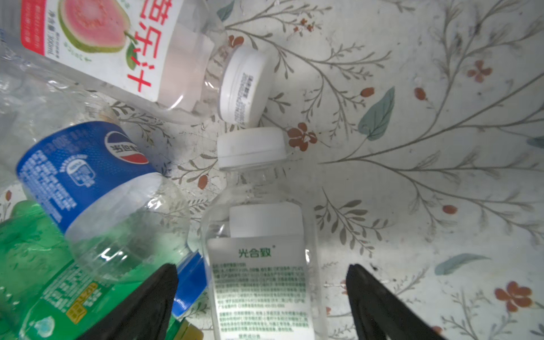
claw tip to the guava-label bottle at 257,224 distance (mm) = 23
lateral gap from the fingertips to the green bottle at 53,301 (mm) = 113 left
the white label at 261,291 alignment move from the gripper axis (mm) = 1 right / 12 down
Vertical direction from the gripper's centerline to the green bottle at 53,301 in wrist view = down
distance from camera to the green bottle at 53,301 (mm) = 104
